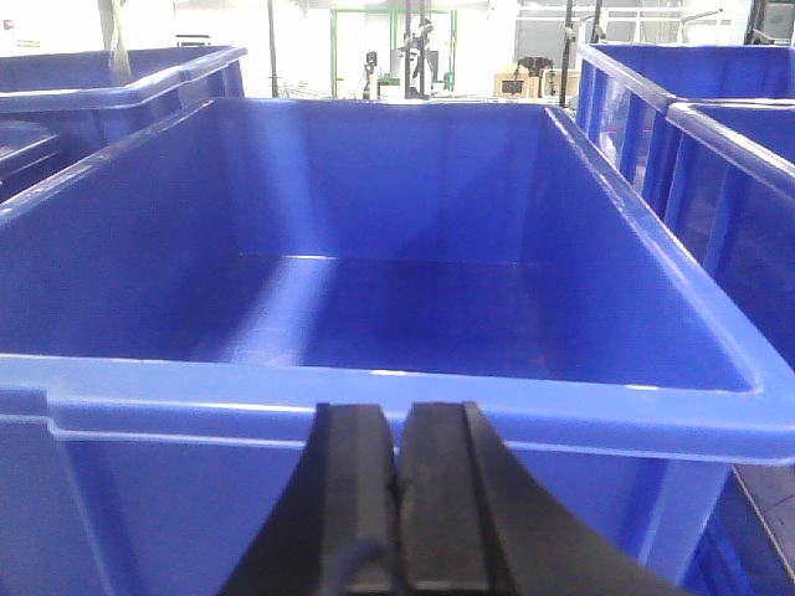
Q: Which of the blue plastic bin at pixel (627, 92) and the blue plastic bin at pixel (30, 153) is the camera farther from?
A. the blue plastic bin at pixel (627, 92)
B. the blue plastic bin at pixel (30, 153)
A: A
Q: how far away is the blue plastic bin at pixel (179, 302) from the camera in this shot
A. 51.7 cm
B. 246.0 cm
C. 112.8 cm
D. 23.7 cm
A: A
